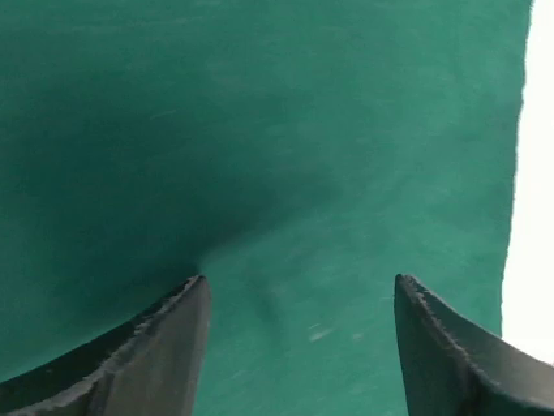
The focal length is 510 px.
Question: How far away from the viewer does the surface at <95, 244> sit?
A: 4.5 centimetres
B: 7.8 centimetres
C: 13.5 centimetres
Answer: C

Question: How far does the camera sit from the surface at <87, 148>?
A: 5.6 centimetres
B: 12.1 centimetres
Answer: B

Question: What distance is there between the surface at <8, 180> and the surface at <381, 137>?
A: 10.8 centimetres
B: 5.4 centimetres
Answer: A

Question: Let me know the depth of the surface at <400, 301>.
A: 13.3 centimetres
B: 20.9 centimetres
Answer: A

